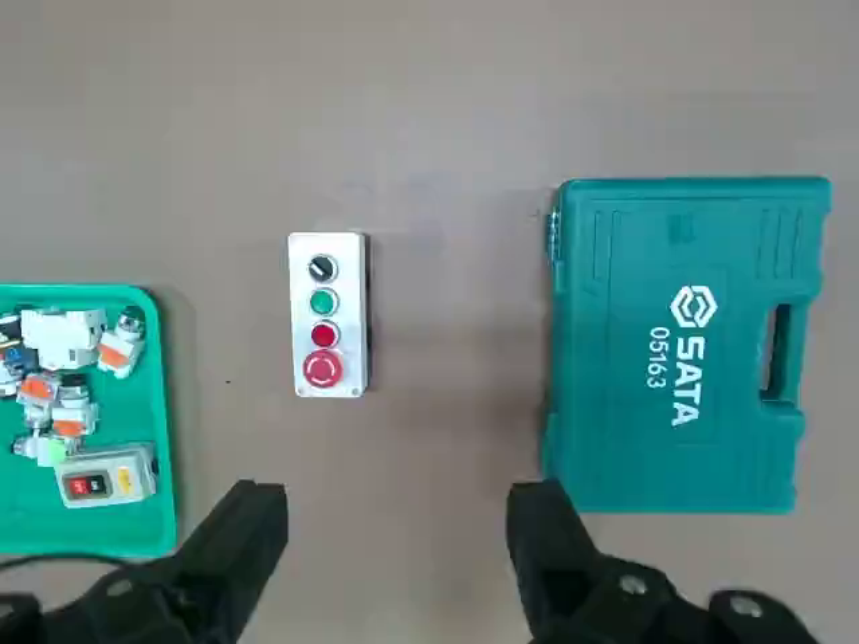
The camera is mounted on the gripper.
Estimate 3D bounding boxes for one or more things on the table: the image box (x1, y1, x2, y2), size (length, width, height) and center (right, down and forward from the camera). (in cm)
teal plastic tool case: [544, 177, 829, 513], [33.6, 25.9, 7.3], [25.4, 2.7, 54.5] cm

